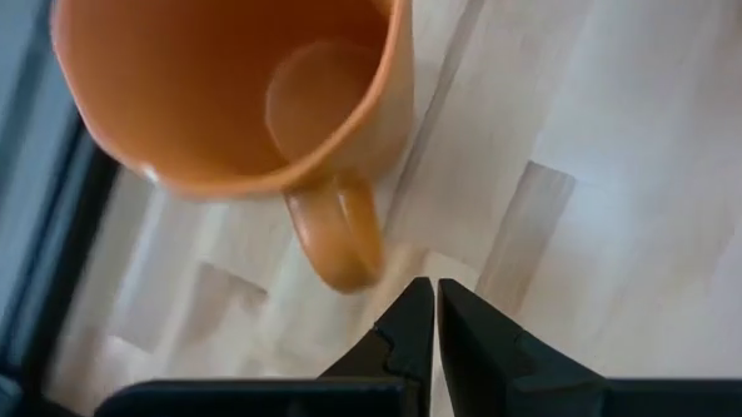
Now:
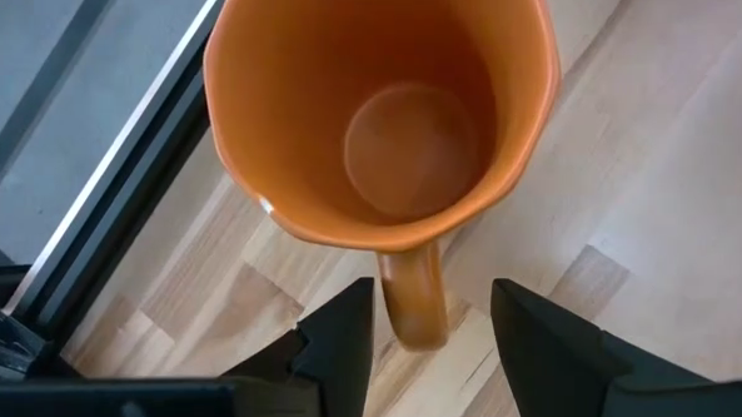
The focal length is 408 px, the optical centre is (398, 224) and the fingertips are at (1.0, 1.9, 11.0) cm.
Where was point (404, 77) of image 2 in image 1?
[299, 41]
